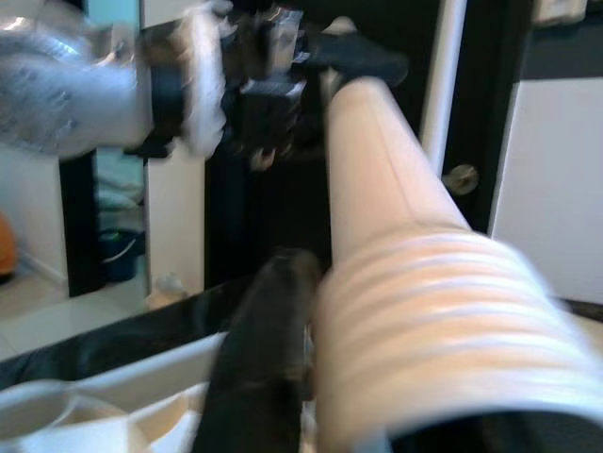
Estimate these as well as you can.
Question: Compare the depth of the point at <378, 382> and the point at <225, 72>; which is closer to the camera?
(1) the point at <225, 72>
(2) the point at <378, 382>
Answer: (2)

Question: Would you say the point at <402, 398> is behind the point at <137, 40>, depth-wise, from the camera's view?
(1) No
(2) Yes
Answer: (1)

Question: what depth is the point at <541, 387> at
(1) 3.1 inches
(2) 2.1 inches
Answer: (1)

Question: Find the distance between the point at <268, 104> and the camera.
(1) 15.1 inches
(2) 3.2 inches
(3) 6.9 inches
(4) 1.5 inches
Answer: (3)

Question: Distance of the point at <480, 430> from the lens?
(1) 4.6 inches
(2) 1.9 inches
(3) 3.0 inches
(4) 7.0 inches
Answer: (3)

